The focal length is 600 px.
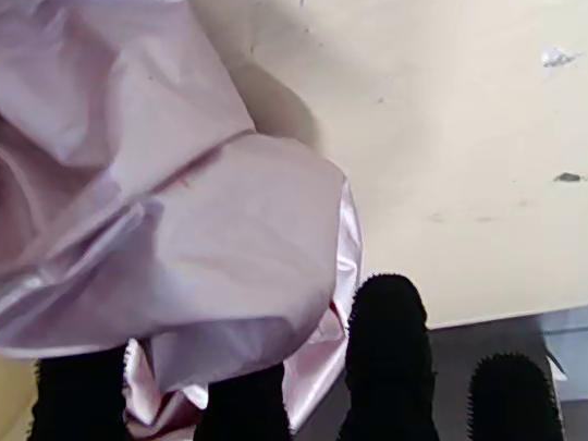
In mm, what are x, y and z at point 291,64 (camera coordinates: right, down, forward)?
(-1, -50, 194)

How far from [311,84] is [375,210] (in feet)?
0.365

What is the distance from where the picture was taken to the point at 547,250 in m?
0.371

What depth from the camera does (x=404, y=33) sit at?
0.183 meters

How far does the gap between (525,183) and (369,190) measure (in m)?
0.073

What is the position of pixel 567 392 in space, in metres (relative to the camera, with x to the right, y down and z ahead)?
(0.238, 0.150, 0.521)

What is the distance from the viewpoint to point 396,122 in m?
0.228

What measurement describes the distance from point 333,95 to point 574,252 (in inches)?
9.37

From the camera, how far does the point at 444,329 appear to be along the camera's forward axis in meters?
0.593

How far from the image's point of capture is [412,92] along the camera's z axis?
0.692 feet

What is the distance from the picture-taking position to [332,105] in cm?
21.6

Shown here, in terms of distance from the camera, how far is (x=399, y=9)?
17.3 centimetres

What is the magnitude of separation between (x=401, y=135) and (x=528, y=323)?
1.259ft

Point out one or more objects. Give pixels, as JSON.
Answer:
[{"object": "cover", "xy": [114, 204]}]

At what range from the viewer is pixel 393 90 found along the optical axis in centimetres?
21.0
